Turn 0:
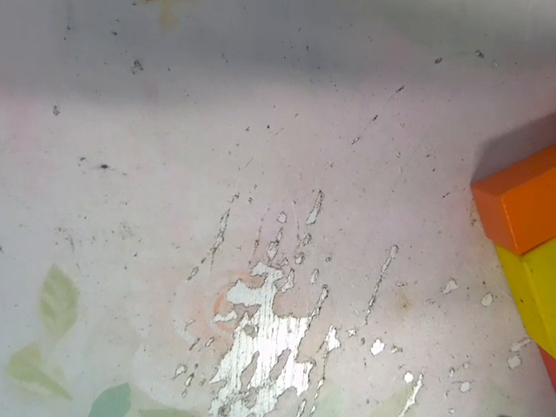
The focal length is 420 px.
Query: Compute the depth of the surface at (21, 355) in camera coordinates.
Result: 8.7 in
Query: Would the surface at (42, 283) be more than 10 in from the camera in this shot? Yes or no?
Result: no
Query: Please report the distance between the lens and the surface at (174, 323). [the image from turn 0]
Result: 8.5 in
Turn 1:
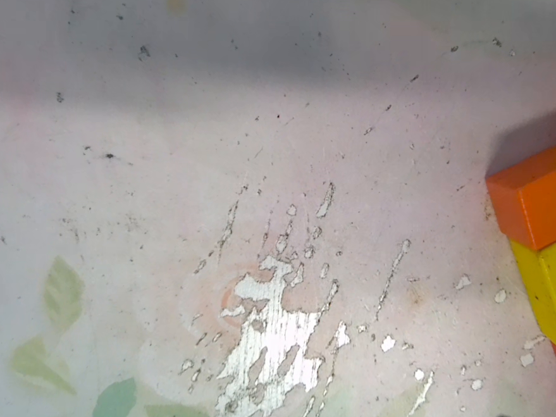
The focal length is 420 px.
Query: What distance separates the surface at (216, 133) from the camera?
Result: 7.5 in
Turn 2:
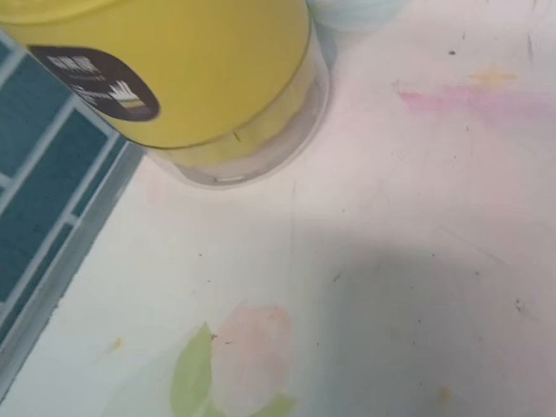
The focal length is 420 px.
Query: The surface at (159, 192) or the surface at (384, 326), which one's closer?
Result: the surface at (384, 326)
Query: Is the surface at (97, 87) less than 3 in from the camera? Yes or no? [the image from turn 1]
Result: no
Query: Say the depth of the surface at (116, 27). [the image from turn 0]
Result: 7.4 in
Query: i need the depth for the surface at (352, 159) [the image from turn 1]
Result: 7.6 in
